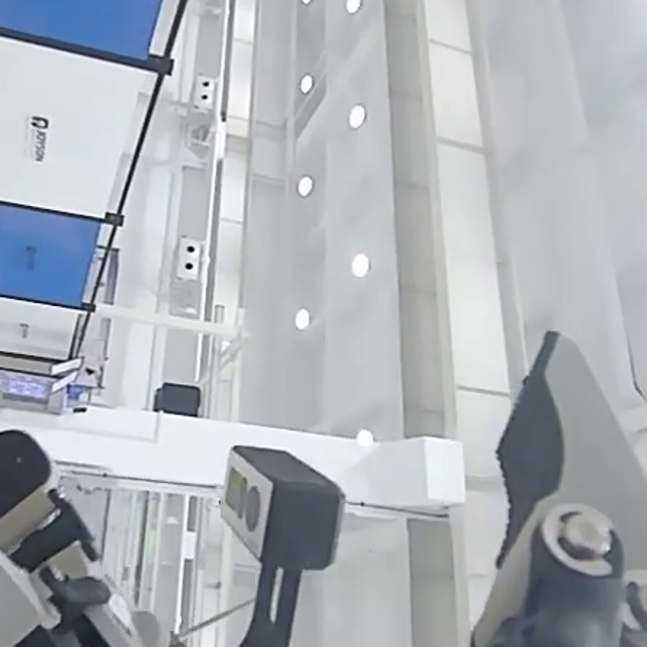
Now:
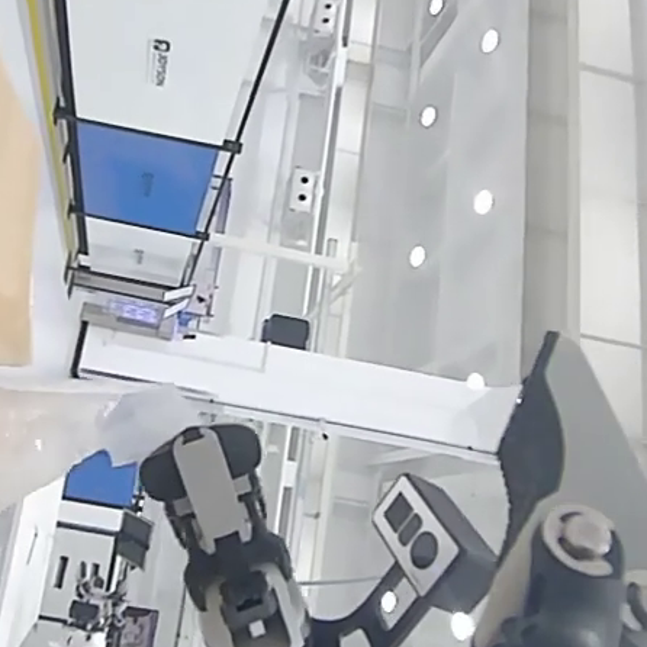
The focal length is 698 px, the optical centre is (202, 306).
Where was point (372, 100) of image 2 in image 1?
[251, 172]
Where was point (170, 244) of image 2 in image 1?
[56, 317]
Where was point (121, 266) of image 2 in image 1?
[5, 341]
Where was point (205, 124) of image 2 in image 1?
[86, 197]
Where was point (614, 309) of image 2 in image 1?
[483, 361]
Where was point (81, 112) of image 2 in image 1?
out of view
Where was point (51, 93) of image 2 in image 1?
out of view
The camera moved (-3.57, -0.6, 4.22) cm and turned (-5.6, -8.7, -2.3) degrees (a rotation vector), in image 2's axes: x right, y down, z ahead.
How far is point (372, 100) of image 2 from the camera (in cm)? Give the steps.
Same point in image 1: (251, 172)
Lens distortion: small
Corrected for the turn = (251, 172) rotated by (5.6, 8.7, 2.3) degrees = (369, 100)
Parallax in x = 369 - 372 = -3 px, too small to triangulate
Depth ~ 856.4 cm
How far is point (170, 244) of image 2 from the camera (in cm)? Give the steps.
Same point in image 1: (56, 317)
Lens distortion: small
Corrected for the turn = (56, 317) rotated by (5.6, 8.7, 2.3) degrees = (165, 245)
Parallax in x = 165 - 170 = -5 px, too small to triangulate
Depth ~ 582.5 cm
